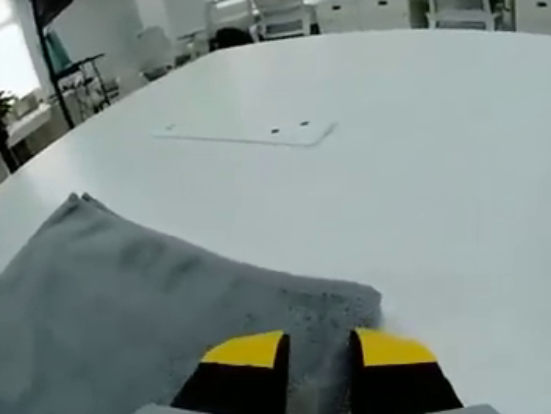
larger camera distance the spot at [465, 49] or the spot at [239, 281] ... The spot at [465, 49].
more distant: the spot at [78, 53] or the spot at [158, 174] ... The spot at [78, 53].
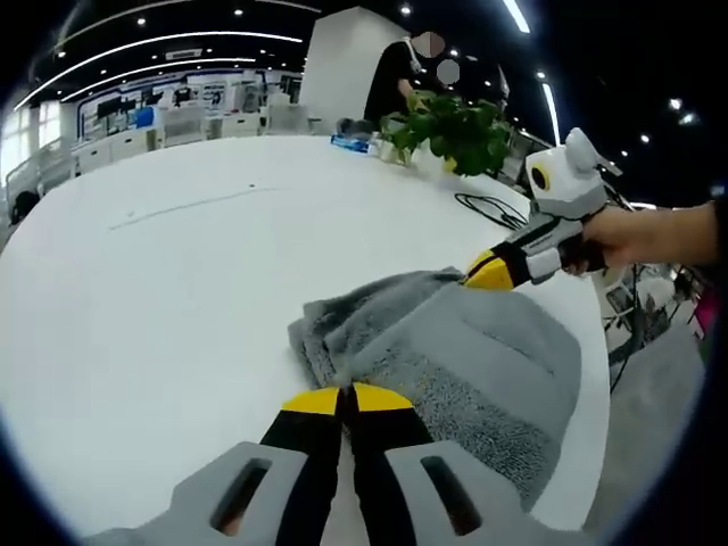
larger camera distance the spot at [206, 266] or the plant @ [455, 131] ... The plant @ [455, 131].
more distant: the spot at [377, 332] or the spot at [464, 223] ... The spot at [464, 223].
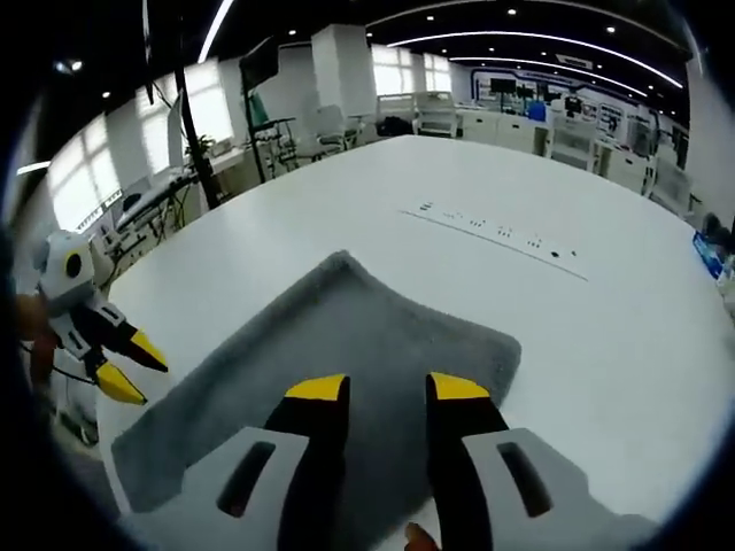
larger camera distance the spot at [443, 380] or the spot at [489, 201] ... The spot at [489, 201].
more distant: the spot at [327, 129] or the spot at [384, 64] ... The spot at [384, 64].
